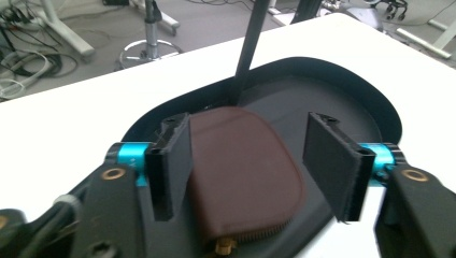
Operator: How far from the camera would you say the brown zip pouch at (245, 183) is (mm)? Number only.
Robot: 162
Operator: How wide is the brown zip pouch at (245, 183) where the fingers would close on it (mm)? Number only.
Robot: 83
